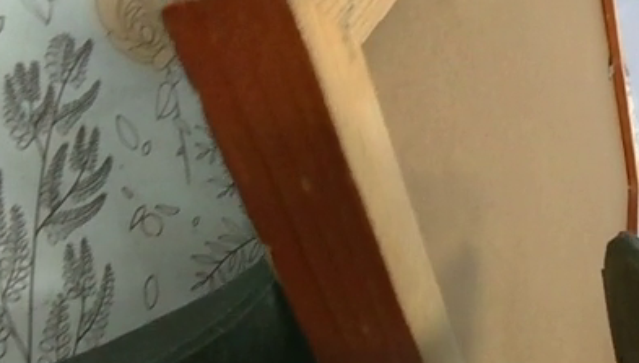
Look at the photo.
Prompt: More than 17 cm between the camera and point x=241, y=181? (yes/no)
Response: no

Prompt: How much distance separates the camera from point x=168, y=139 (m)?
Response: Estimated at 0.20 m.

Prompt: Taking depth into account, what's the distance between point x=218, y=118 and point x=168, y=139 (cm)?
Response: That's roughly 10 cm.

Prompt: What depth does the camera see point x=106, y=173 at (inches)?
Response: Maybe 7 in.

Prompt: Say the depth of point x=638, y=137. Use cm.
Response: Close to 72 cm.

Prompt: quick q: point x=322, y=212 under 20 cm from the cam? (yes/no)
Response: yes

